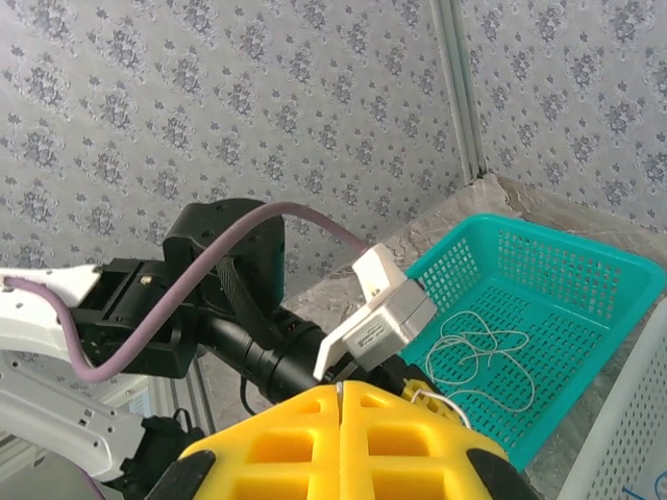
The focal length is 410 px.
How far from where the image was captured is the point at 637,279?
0.456 m

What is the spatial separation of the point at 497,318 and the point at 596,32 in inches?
16.17

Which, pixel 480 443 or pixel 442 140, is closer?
pixel 480 443

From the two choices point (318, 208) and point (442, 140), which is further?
point (442, 140)

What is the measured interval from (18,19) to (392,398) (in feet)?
2.190

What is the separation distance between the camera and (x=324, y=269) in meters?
0.878

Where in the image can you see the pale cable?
(488, 351)

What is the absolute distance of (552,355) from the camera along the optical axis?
1.681 feet

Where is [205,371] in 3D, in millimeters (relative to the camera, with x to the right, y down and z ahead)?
(-230, 215, 722)

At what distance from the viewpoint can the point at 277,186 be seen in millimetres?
749

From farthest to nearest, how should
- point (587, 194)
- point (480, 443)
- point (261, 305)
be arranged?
point (587, 194) > point (261, 305) > point (480, 443)

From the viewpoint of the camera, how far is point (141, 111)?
0.603 m

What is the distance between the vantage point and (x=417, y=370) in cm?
26.9

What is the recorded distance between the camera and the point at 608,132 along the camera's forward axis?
607mm

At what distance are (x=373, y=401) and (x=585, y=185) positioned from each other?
0.758 metres

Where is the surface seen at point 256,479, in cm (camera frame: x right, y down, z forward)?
(-1.1, 3.3, 5.9)

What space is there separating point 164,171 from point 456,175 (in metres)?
0.621

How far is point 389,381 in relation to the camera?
253 mm
